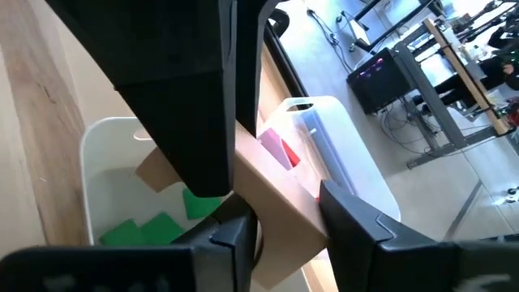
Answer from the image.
Which edge of the image, right or left, is the gripper closer to than the green cube at (160, 230) is? Right
If the stray wood block at (281, 202) were knocked directly away from the green cube at (160, 230), would it slide toward the left or right edge of the picture? Right
Suppose someone stood far beyond both objects, looking straight back toward the camera. Which would be farther from them, the stray wood block at (281, 202) or the green cube at (160, 230)? The stray wood block
If an ultrasonic sensor beside the lens pinged both, which echo would return first: the stray wood block at (281, 202) or the green cube at (160, 230)? The stray wood block
